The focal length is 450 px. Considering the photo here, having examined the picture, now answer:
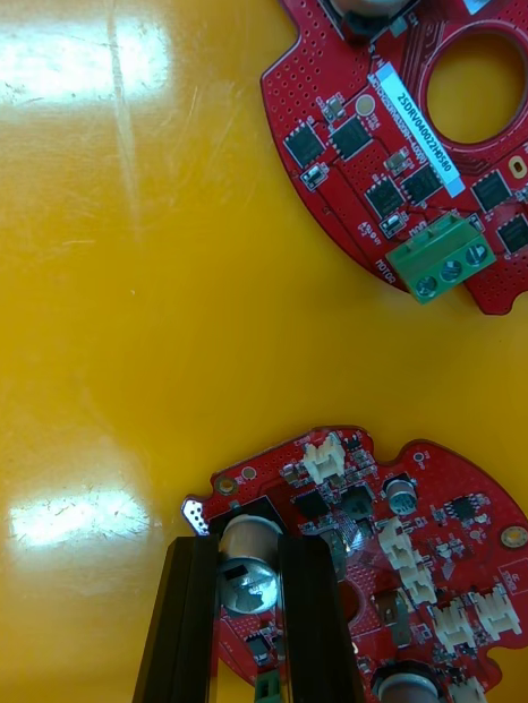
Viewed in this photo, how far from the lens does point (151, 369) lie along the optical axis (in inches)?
4.00

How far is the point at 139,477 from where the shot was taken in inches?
4.37

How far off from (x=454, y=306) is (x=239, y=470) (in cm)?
6.4

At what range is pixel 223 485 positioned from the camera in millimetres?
112

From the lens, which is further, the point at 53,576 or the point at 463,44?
the point at 53,576

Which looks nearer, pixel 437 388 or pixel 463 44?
pixel 463 44

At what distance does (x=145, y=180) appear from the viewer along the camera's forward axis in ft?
0.288

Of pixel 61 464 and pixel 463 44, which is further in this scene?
pixel 61 464

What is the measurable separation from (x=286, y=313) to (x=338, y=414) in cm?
2.9

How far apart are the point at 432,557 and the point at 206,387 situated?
0.071 metres

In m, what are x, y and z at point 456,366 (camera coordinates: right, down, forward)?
(0.046, 0.003, 0.108)

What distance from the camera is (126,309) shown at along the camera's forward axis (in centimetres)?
9.6

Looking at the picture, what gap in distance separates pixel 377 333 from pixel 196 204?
4.9cm

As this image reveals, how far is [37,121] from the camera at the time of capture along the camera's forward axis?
8.2 cm

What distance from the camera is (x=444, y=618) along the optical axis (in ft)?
0.381

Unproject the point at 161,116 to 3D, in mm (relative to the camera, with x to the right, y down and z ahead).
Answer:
(-20, -46, 84)

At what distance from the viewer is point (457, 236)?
0.272 ft

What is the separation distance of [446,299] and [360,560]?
6.8 cm

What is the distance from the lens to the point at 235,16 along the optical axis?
0.079 meters

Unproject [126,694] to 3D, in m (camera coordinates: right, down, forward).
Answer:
(-0.042, 0.106, 0.137)

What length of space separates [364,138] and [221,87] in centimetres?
2.9
